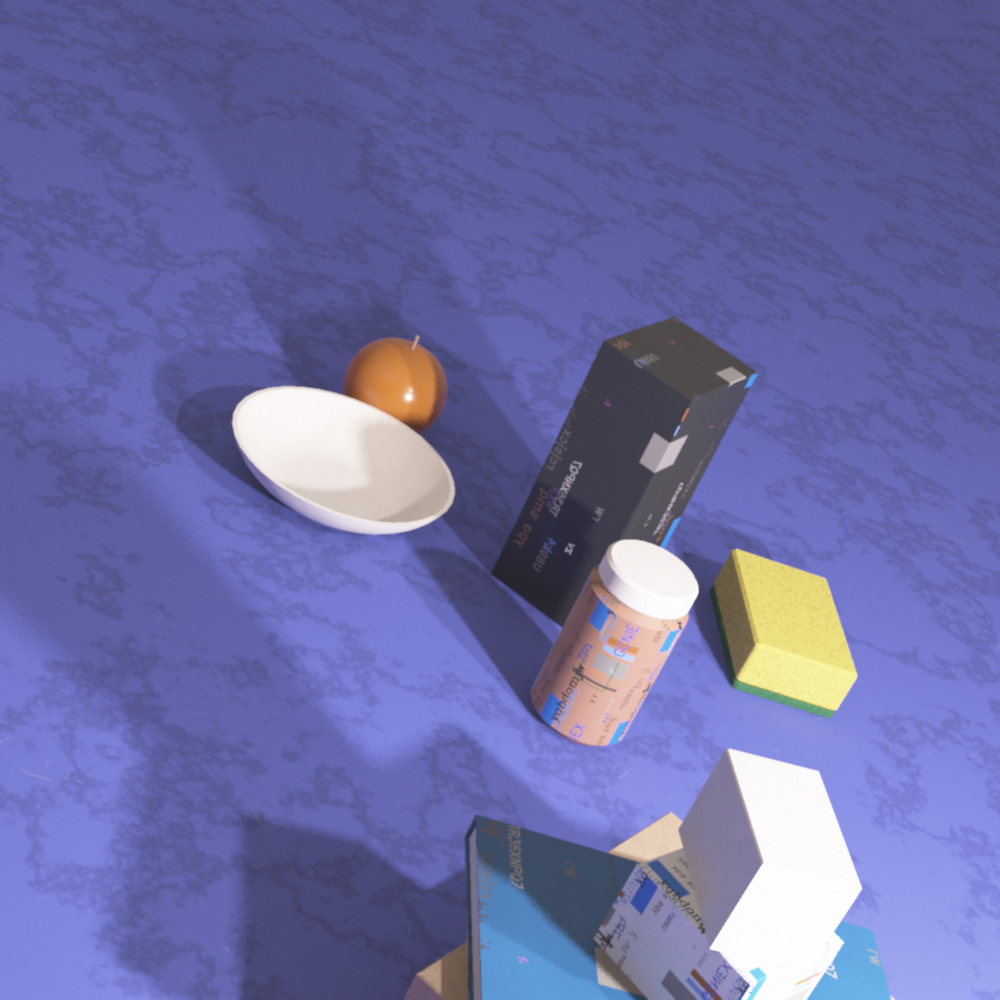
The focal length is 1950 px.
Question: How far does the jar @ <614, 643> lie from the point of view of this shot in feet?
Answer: roughly 3.5 feet

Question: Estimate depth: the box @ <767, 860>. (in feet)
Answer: roughly 2.5 feet

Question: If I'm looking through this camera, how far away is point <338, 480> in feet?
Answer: roughly 4.1 feet

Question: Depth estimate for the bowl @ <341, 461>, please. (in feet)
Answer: roughly 4.2 feet

